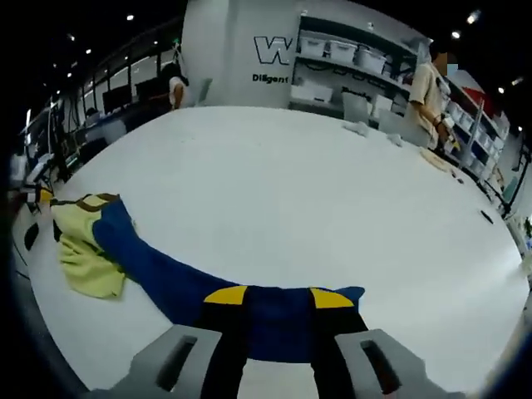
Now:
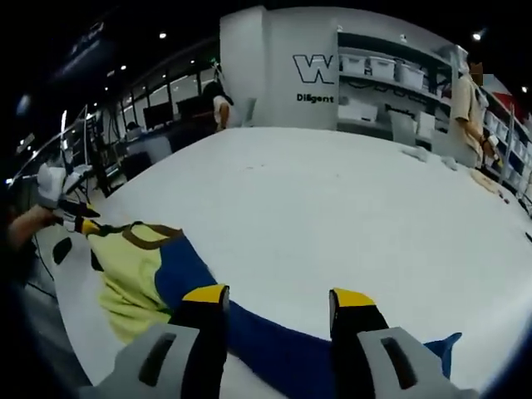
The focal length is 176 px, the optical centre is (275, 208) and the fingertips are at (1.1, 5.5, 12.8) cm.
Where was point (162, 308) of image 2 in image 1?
[100, 252]
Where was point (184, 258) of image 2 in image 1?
[118, 215]
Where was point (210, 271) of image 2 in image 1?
[134, 224]
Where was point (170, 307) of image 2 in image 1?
[105, 250]
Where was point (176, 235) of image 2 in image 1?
[114, 200]
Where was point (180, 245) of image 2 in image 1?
[116, 207]
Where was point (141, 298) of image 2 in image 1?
[86, 248]
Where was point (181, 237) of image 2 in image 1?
[118, 201]
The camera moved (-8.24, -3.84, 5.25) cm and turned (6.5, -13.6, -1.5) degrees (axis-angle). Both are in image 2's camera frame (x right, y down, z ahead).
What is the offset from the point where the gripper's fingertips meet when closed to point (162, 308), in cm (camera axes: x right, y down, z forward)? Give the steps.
Same point in image 1: (100, 252)
Lens distortion: too large to triangulate
Depth: about 14.7 cm
Right of the camera: about -13.1 cm
Down from the camera: about 11.6 cm
From the fingertips = (right, down, depth) - fingertips = (-13.1, 11.6, 14.7) - (1.1, 5.5, 12.8) = (-14.2, 6.1, 1.9) cm
Would closing now pinch that exact spot? no
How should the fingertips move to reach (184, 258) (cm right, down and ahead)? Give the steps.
Same point in image 1: (118, 215)
Lens distortion: too large to triangulate
Depth: about 19.7 cm
Right of the camera: about -11.6 cm
Down from the camera: about 6.4 cm
From the fingertips = (right, down, depth) - fingertips = (-11.6, 6.4, 19.7) - (1.1, 5.5, 12.8) = (-12.7, 0.9, 6.9) cm
Would closing now pinch that exact spot? no
